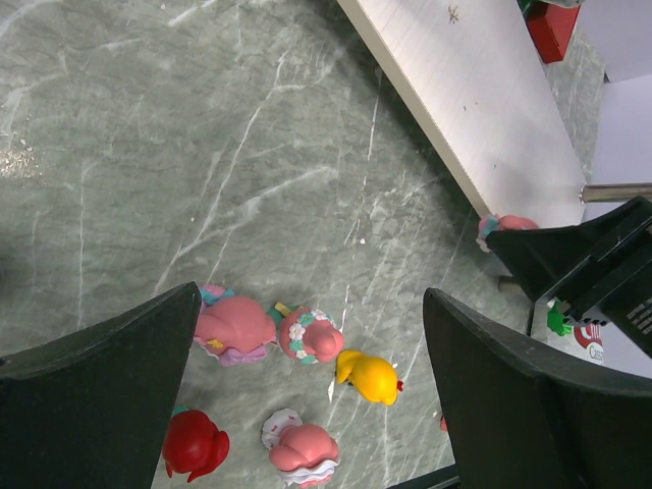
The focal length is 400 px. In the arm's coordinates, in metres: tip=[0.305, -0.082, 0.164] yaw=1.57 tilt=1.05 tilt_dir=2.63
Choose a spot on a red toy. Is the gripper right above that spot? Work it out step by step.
Red toy: pixel (196, 447)
Where the gripper would land: (168, 268)
Gap right in the picture ≈ 0.001 m
Gap up in the picture ≈ -0.104 m
Picture right, in the arm's axes = (cos(yaw), sin(yaw)) = (cos(1.57), sin(1.57)) = (0.001, 1.000)
Picture up, in the arm's axes = (-sin(yaw), cos(yaw)) = (-1.000, 0.001)
Move = gap right × picture right + gap up × picture up = 0.001 × (0.001, 1.000) + (-0.104) × (-1.000, 0.001) = (0.104, 0.001) m
Target = tip + move = (0.305, -0.082) + (0.104, 0.001) = (0.409, -0.081) m
Length of the move = √(0.104² + 0.001²) = 0.104 m
Lined up (within 0.02 m)? 0.104 ≥ 0.02, so no
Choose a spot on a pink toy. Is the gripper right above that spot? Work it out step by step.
Pink toy: pixel (304, 453)
Where the gripper would land: (168, 268)
Gap right in the picture ≈ 0.081 m
Gap up in the picture ≈ -0.134 m
Picture right, in the arm's axes = (cos(yaw), sin(yaw)) = (cos(1.57), sin(1.57)) = (0.001, 1.000)
Picture up, in the arm's axes = (-sin(yaw), cos(yaw)) = (-1.000, 0.001)
Move = gap right × picture right + gap up × picture up = 0.081 × (0.001, 1.000) + (-0.134) × (-1.000, 0.001) = (0.134, 0.081) m
Target = tip + move = (0.305, -0.082) + (0.134, 0.081) = (0.439, -0.001) m
Length of the move = √(0.134² + 0.081²) = 0.157 m
Lined up (within 0.02 m)? 0.157 ≥ 0.02, so no
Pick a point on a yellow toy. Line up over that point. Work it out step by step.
Yellow toy: pixel (372, 376)
Where the gripper would land: (168, 268)
Gap right in the picture ≈ 0.156 m
Gap up in the picture ≈ -0.095 m
Picture right, in the arm's axes = (cos(yaw), sin(yaw)) = (cos(1.57), sin(1.57)) = (0.001, 1.000)
Picture up, in the arm's axes = (-sin(yaw), cos(yaw)) = (-1.000, 0.001)
Move = gap right × picture right + gap up × picture up = 0.156 × (0.001, 1.000) + (-0.095) × (-1.000, 0.001) = (0.095, 0.156) m
Target = tip + move = (0.305, -0.082) + (0.095, 0.156) = (0.400, 0.074) m
Length of the move = √(0.095² + 0.156²) = 0.183 m
Lined up to begin with (within 0.02 m)? 0.183 ≥ 0.02, so no
